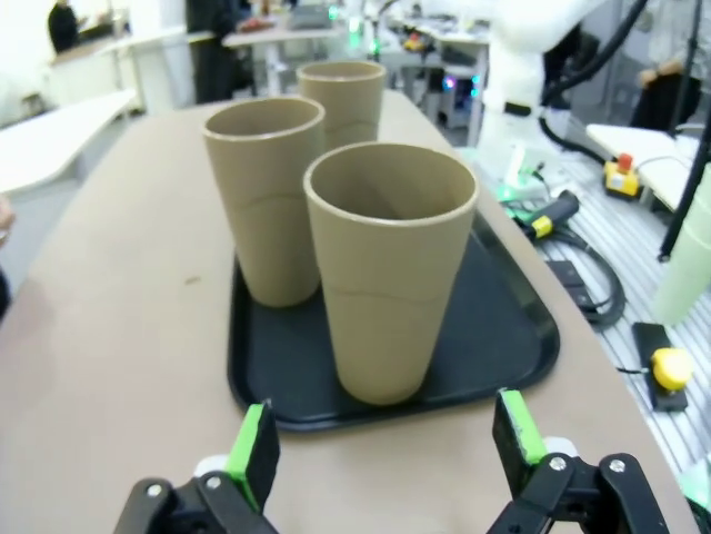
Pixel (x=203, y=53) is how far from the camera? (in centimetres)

approx. 206.9 cm

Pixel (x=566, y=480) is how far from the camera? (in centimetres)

approx. 8.2 cm

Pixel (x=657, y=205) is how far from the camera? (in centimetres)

approx. 76.6 cm

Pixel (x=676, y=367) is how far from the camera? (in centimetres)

approx. 40.2 cm

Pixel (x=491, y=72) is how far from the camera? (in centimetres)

approx. 68.7 cm

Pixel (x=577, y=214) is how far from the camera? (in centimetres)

approx. 72.9 cm

